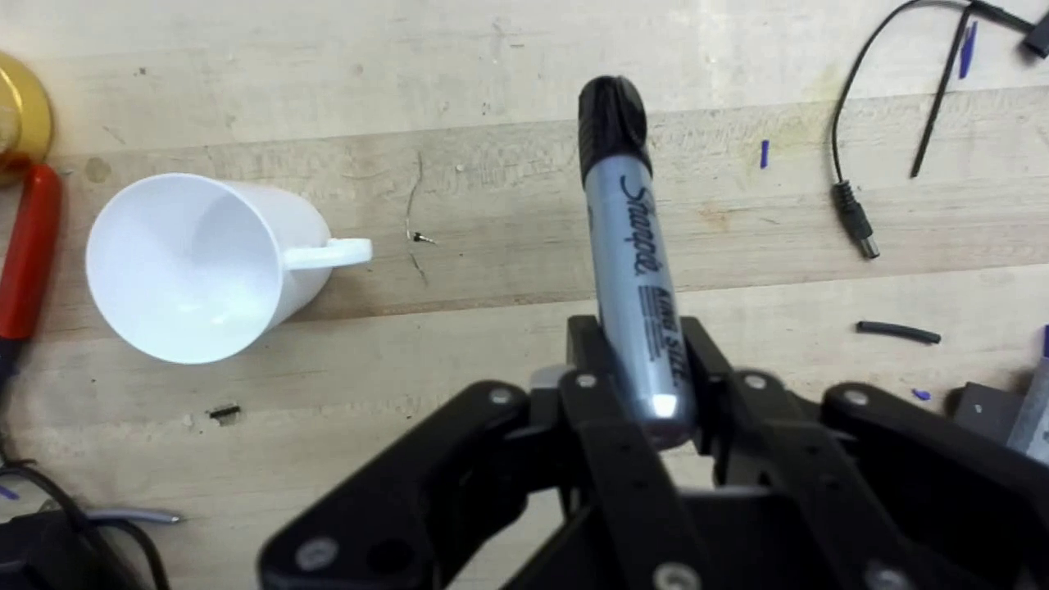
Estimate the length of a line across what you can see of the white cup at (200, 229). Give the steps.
True span ≈ 6.9 cm
Endpoints: (162, 175), (271, 328)
Apparent span = √((271 - 162)² + (328 - 175)²) = 188 px
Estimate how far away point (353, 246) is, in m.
0.245
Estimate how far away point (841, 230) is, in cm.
31.7
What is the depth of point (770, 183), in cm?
31.2
